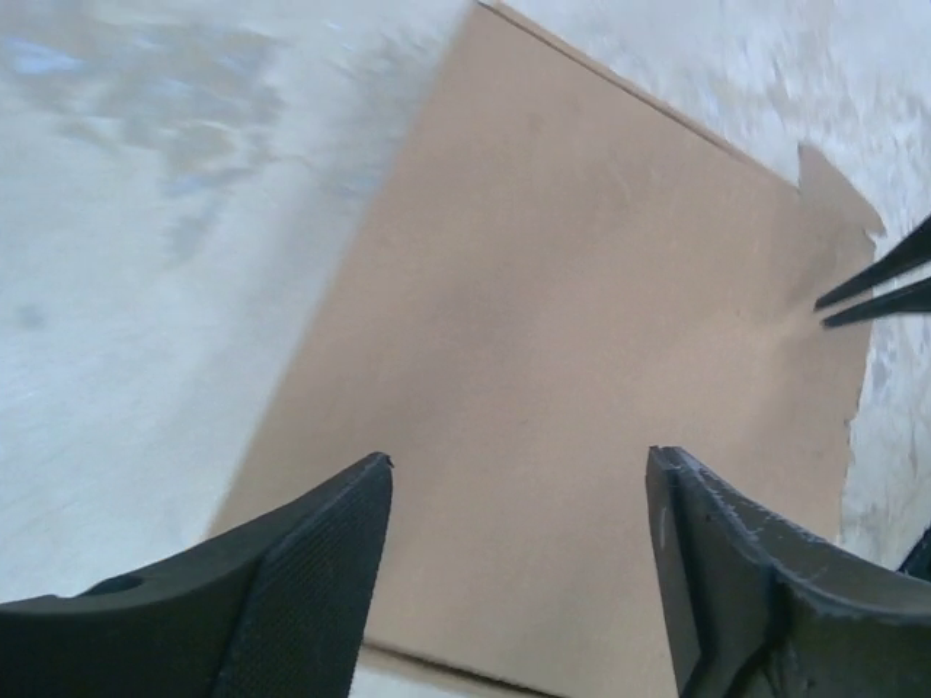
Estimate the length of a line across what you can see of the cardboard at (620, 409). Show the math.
True span ≈ 23.9 cm
Endpoints: (339, 274), (839, 514)
Span in the image = √((839 − 339)² + (514 − 274)²) = 555 px
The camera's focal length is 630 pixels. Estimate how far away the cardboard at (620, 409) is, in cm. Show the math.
Distance from the camera = focal length × true span ÷ span in the image = 630 × 23.9 ÷ 555 = 27.1 cm
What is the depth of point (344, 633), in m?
0.111
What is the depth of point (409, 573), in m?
0.215
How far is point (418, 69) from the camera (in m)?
0.319
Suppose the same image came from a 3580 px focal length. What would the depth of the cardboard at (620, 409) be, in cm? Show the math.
Distance from the camera = focal length × true span ÷ span in the image = 3580 × 23.9 ÷ 555 = 154.2 cm
